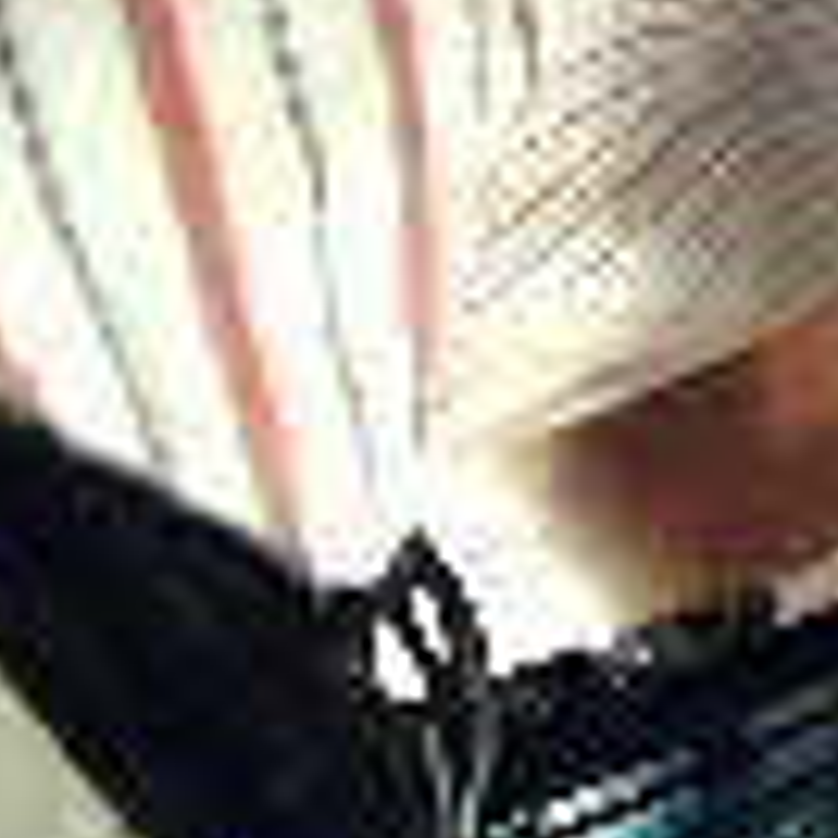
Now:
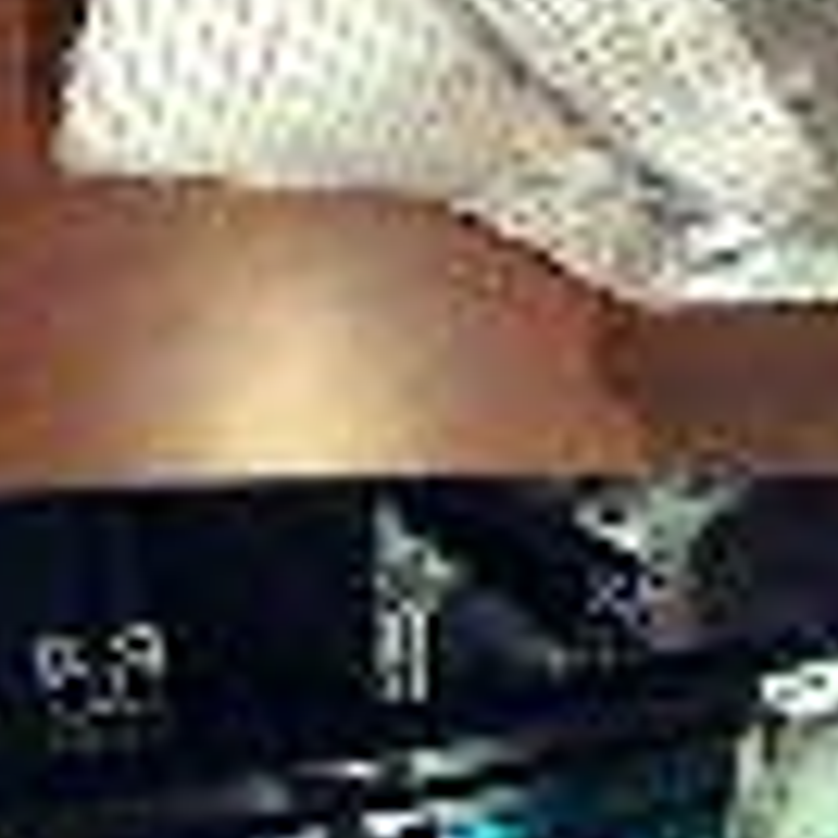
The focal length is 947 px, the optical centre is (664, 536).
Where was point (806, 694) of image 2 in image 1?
out of view
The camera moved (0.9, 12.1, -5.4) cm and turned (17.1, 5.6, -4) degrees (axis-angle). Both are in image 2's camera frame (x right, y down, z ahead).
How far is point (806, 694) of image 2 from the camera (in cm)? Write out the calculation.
In image 1: out of view, so can't triangulate
Estimated depth ≈ 48.0 cm
